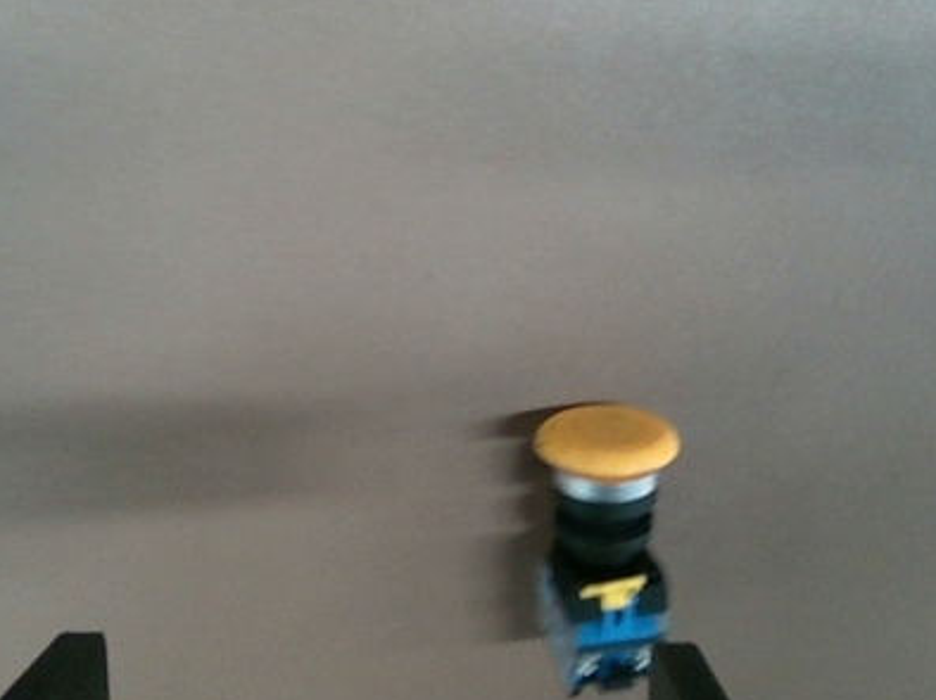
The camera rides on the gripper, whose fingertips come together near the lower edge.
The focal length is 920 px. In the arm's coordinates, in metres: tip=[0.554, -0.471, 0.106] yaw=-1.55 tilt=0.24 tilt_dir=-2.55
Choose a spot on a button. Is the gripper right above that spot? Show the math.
Button: at (602, 551)
Where the gripper would land: (350, 454)
Gap right in the picture ≈ 0.067 m
Gap up in the picture ≈ -0.021 m
Picture right, in the arm's axes = (cos(yaw), sin(yaw)) = (cos(-1.55), sin(-1.55)) = (0.021, -1.000)
Picture up, in the arm's axes = (-sin(yaw), cos(yaw)) = (1.000, 0.021)
Move = gap right · picture right + gap up · picture up = 0.067 · (0.021, -1.000) + (-0.021) · (1.000, 0.021) = (-0.020, -0.067) m
New position = tip + move = (0.554, -0.471) + (-0.020, -0.067) = (0.534, -0.538) m
Length of the move = √((-0.020)² + (-0.067)²) = 0.070 m
Lined up (within 0.02 m)? 0.070 ≥ 0.02, so no
